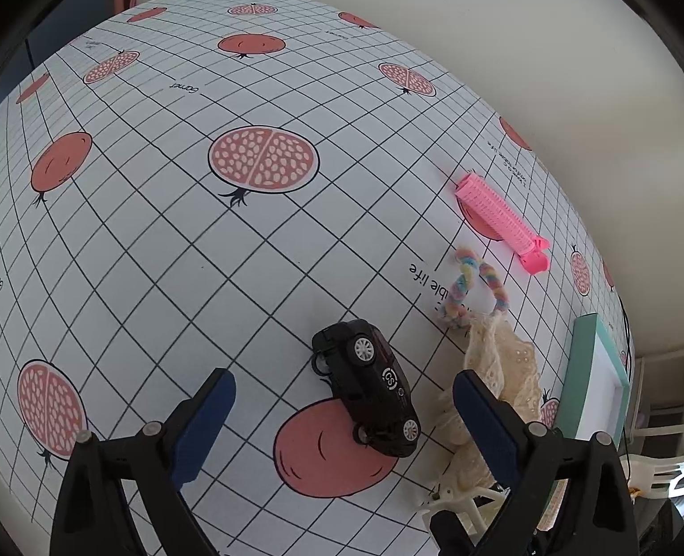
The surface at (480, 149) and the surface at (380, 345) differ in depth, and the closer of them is the surface at (380, 345).
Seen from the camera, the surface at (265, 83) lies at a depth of 18.0 cm.
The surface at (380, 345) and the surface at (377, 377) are 1.5 cm apart.
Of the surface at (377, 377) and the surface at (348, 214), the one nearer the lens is the surface at (377, 377).
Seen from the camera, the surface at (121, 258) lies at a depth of 11.4 cm.
